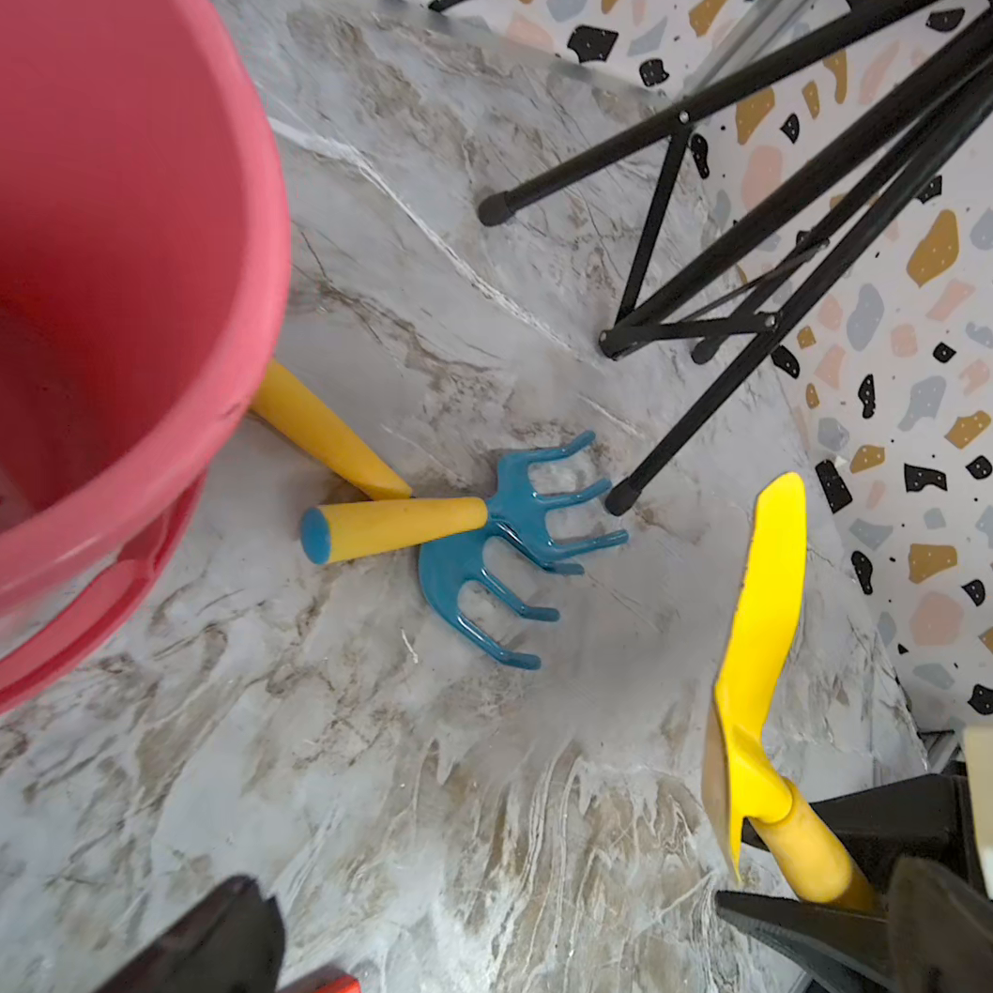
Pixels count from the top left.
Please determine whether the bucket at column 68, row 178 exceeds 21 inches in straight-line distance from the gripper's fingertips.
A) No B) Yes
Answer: A)
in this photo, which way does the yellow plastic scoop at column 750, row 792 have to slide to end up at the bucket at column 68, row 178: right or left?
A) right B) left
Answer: B)
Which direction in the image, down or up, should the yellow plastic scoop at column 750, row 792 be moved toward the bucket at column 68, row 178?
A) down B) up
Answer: B)
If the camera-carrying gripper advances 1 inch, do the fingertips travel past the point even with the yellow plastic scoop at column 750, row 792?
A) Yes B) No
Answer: B)
